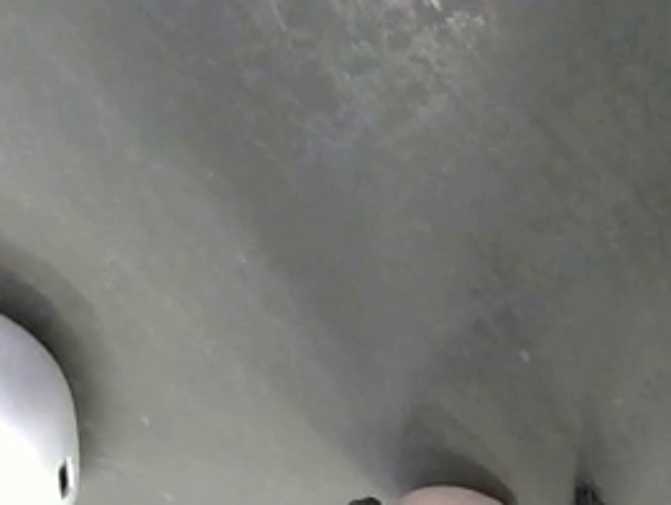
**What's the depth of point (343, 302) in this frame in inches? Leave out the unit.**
5.2

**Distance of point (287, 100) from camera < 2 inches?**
No.

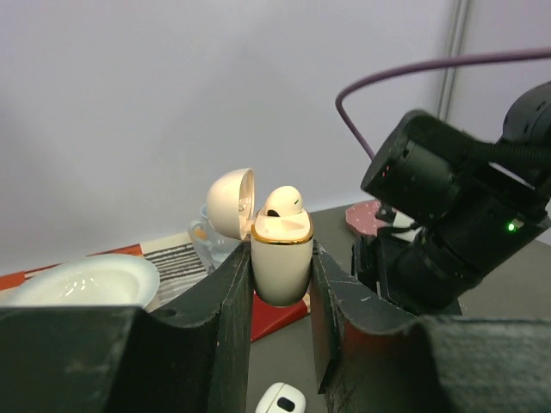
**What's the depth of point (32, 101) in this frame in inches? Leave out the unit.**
21.1

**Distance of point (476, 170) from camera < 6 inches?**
No.

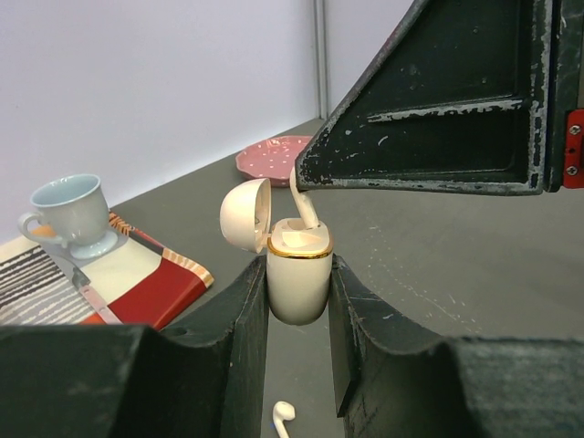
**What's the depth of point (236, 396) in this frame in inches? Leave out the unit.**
2.7

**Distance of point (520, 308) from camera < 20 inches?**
Yes.

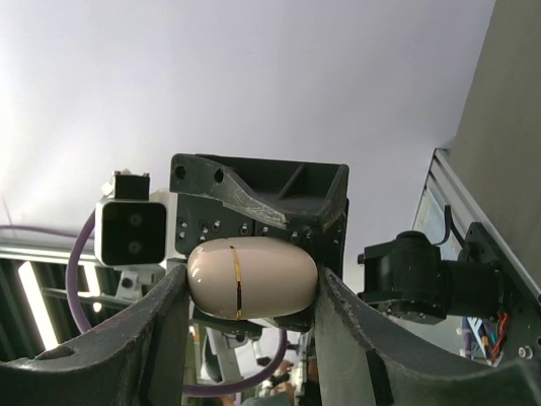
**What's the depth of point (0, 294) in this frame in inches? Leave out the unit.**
89.4

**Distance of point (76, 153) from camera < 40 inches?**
Yes.

